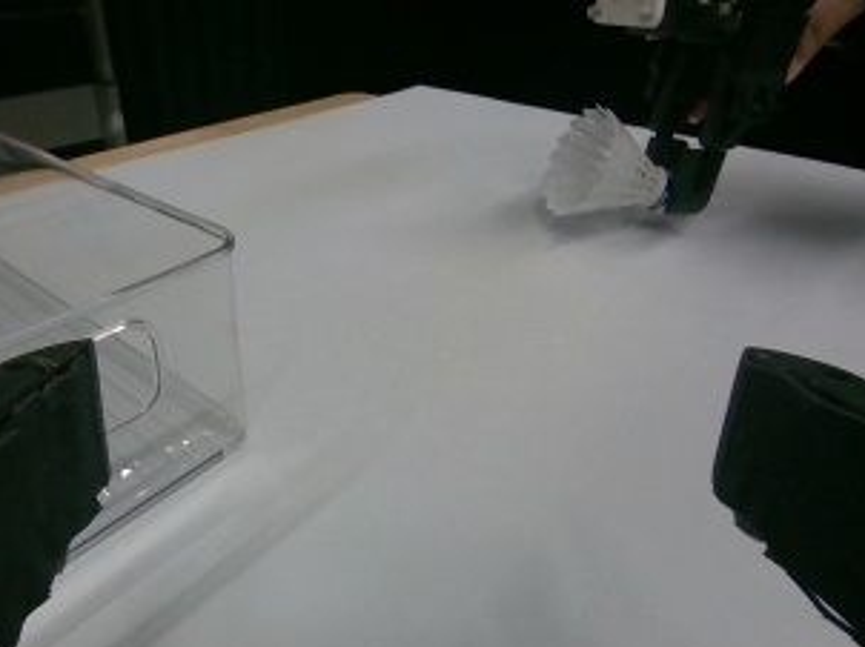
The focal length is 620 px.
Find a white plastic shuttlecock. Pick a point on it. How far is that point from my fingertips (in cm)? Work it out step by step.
Where the fingertips would meet: at (405, 385), depth ~ 11.4 cm
White plastic shuttlecock: at (602, 178), depth ~ 36.8 cm
Ahead = object depth - fingertip depth = 36.8 - 11.4 = 25.4 cm
Right of the fingertips ~ 13.9 cm
Down from the fingertips ~ -10.6 cm
Distance = sqrt(ahead**2 + right**2 + down**2) = sqrt(25.4**2 + 13.9**2 + (-10.6)**2) = 30.8 cm
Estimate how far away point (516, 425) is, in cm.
23.5
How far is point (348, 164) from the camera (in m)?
0.485
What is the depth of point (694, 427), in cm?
23.7
